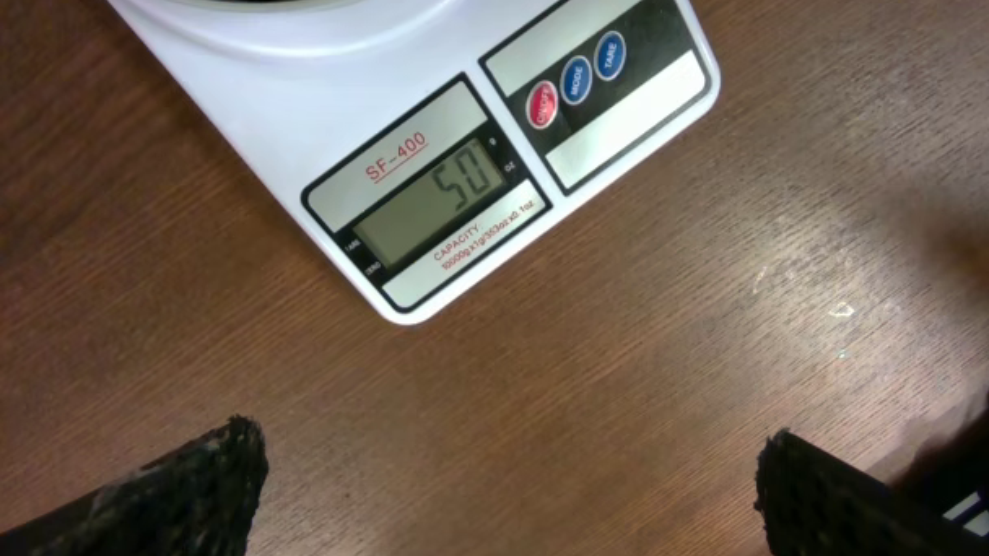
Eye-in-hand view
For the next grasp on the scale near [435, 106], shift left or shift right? Left
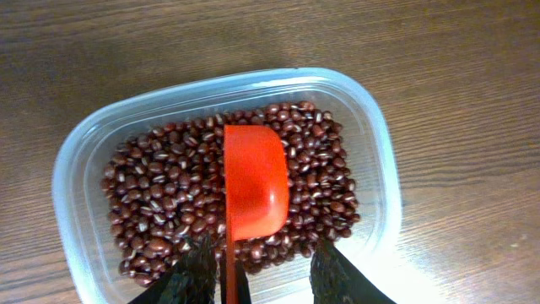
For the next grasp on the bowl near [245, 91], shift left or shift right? Left
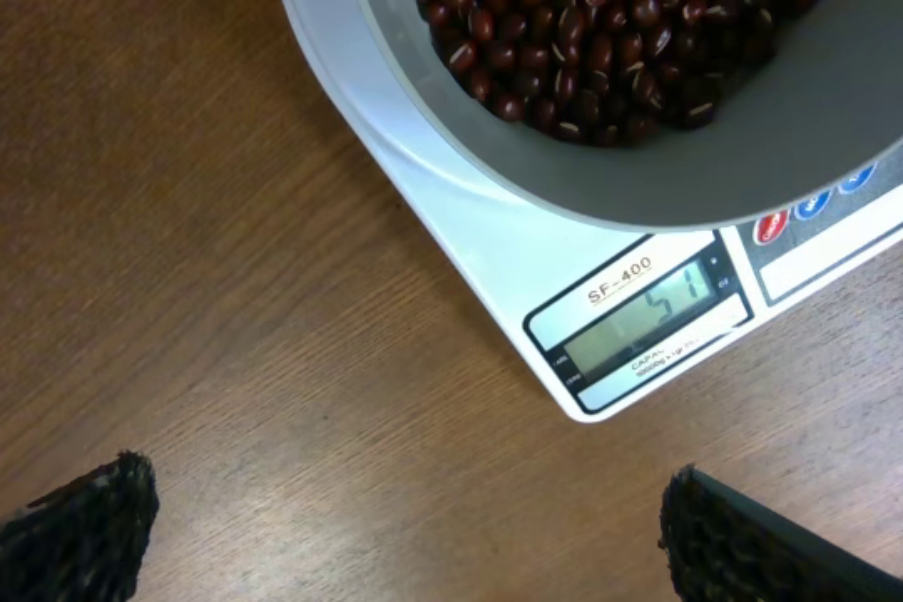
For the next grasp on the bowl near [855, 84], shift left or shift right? Right
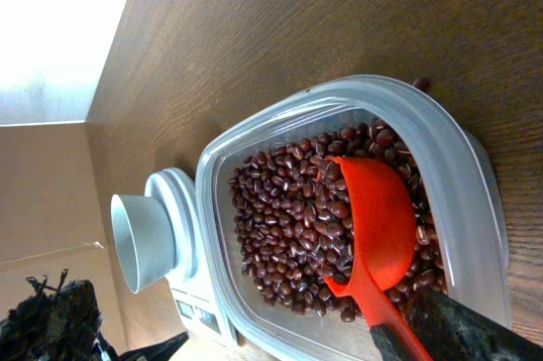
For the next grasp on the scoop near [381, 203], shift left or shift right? Right
